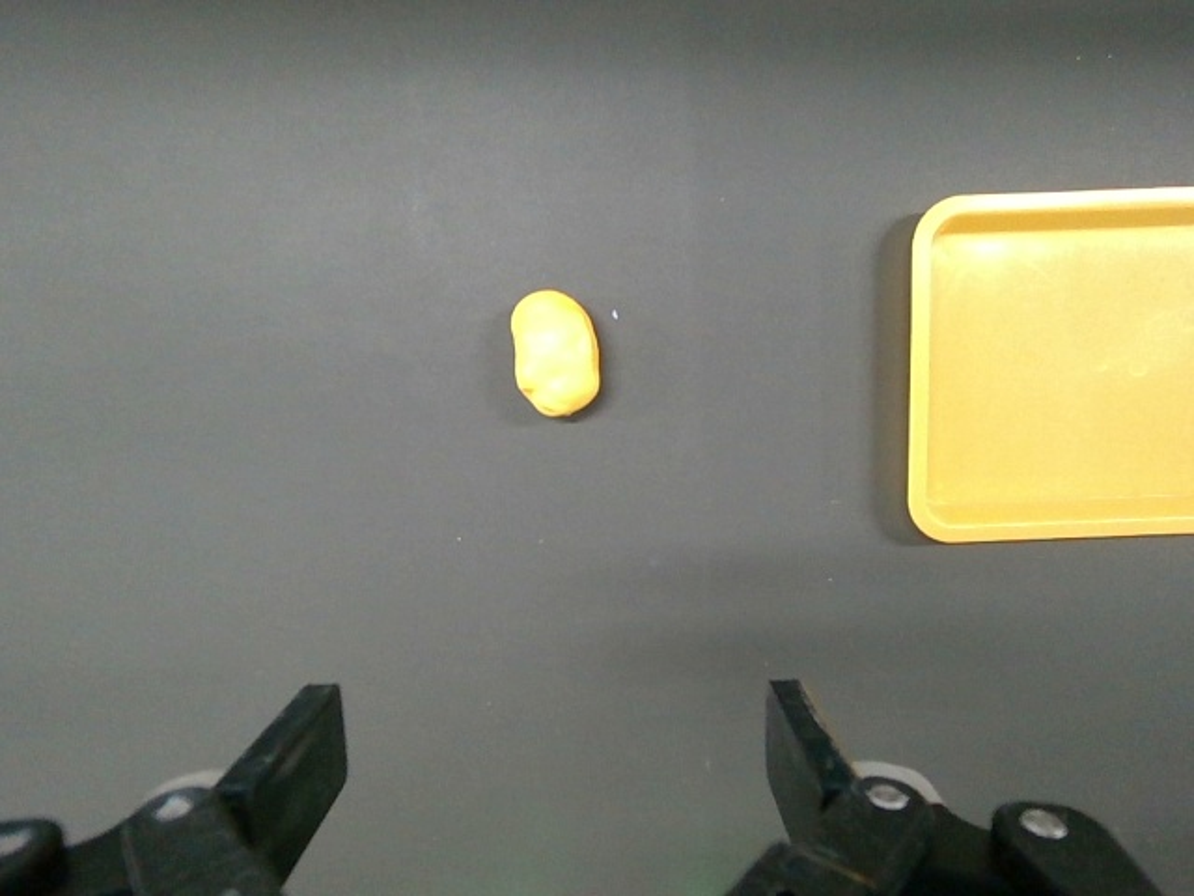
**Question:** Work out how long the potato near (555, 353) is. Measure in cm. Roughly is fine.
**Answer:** 9 cm

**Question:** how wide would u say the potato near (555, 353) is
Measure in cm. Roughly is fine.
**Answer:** 6 cm

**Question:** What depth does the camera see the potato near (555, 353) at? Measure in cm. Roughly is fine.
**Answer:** 53 cm

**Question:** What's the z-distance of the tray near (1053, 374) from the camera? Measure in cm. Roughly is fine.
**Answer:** 57 cm

